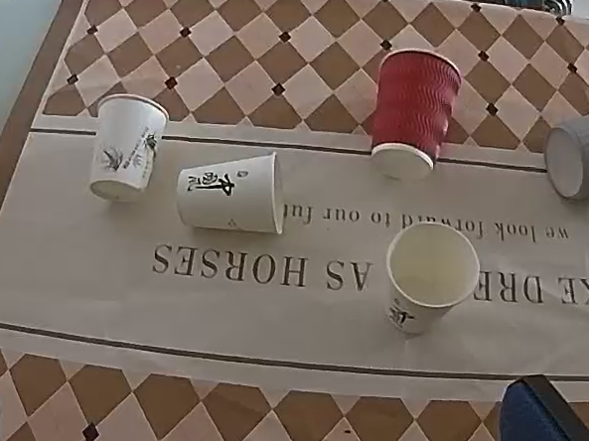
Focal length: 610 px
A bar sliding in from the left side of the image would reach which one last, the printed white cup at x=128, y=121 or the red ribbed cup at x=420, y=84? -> the red ribbed cup
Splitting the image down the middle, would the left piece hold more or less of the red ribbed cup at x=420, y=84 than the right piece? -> less
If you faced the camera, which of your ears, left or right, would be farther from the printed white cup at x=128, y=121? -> left
